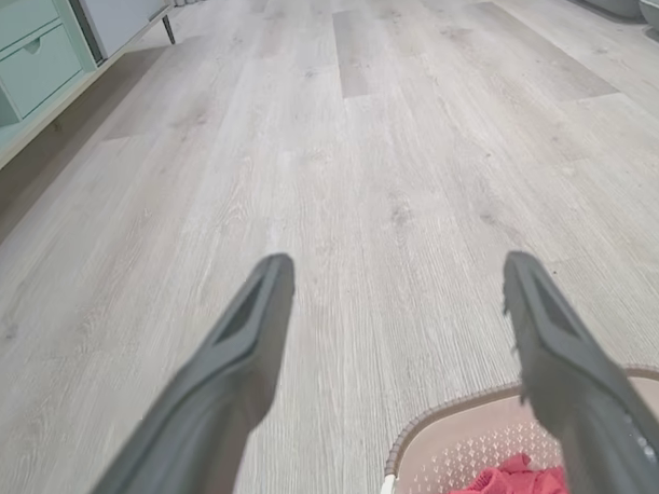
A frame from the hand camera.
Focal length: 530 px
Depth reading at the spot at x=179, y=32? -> ~2.90 m.
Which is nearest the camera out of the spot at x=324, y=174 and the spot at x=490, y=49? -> The spot at x=324, y=174.
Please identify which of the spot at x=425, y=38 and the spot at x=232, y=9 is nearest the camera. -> The spot at x=425, y=38.
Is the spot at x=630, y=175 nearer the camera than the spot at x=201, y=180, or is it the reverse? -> The spot at x=630, y=175.
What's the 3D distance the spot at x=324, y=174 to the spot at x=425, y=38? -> ~1.10 m.
